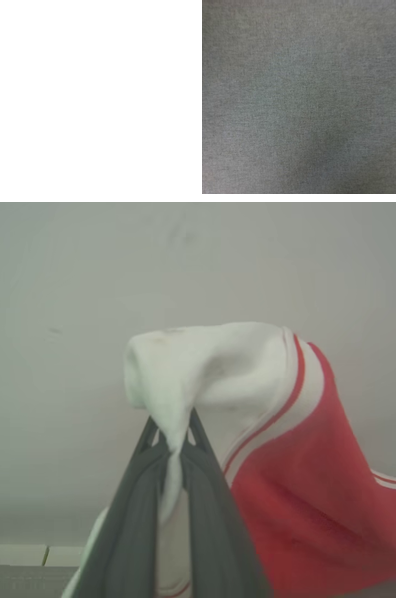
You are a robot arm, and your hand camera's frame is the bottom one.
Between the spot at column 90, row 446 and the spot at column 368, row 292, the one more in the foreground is the spot at column 368, row 292.
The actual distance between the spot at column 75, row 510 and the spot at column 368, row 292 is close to forty-four centimetres.
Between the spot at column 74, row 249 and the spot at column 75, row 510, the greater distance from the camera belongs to the spot at column 75, row 510.
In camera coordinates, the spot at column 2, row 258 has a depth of twenty-two centimetres.
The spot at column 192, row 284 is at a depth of twenty-five centimetres.
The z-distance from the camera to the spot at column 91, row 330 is twenty-six centimetres.
